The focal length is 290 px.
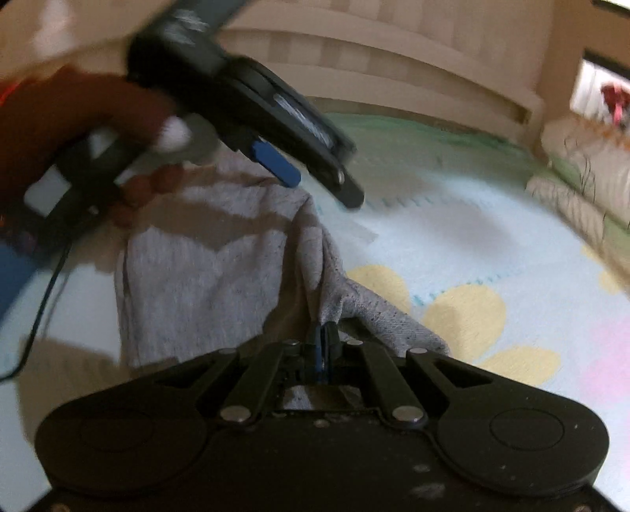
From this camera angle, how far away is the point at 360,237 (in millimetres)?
322

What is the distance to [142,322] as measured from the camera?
16.9 centimetres

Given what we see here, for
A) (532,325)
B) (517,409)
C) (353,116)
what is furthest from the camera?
(353,116)

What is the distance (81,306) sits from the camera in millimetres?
190

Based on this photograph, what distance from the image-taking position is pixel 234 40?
510 millimetres

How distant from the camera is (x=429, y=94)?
68.1cm

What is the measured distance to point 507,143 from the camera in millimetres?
798

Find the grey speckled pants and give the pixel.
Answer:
[204,271]

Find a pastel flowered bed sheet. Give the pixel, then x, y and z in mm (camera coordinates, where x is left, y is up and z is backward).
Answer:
[492, 251], at (-225, 10, -335)

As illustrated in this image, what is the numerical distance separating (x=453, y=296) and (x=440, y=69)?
0.73 meters

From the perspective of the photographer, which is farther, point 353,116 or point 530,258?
point 353,116

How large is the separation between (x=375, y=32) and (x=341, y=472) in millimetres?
805

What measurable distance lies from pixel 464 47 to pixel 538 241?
2.226 feet

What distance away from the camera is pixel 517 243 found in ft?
1.19

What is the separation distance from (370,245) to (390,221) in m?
0.06

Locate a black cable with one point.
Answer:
(43, 307)

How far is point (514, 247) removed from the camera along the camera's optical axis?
1.160 ft

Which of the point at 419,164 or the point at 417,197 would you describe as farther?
the point at 419,164

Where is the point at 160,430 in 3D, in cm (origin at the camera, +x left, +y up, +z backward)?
(3.3, -3.4, -4.4)

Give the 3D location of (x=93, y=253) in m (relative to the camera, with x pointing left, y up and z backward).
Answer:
(0.243, 0.006, -0.239)
